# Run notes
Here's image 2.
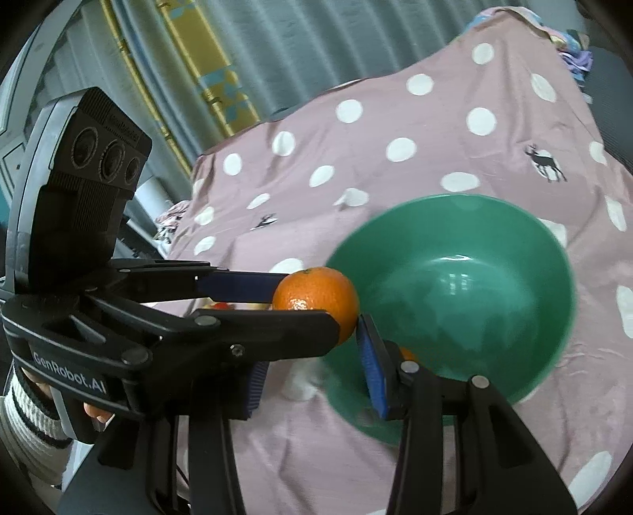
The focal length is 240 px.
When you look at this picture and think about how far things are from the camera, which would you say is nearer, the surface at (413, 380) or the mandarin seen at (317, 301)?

surface at (413, 380)

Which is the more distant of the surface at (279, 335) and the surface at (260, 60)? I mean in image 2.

surface at (260, 60)

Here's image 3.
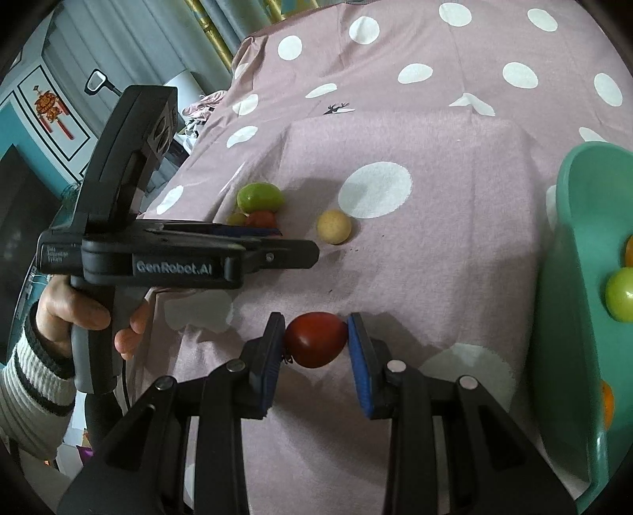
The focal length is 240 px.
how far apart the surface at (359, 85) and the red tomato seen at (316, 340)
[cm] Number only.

46.5

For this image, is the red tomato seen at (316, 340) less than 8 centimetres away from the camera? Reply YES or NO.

NO

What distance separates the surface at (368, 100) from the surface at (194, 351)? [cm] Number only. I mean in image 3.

39.6

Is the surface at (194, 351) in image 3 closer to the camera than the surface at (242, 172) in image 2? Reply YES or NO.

YES

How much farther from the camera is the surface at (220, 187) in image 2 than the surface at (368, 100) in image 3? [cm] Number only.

39.9

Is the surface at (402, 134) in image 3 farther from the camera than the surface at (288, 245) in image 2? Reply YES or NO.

NO

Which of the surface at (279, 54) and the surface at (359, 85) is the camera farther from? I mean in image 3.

surface at (279, 54)

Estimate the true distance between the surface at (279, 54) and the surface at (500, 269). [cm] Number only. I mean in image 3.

63.6

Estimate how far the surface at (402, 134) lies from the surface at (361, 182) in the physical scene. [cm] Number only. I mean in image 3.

7.2

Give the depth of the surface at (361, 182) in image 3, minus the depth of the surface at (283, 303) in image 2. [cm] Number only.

10.3

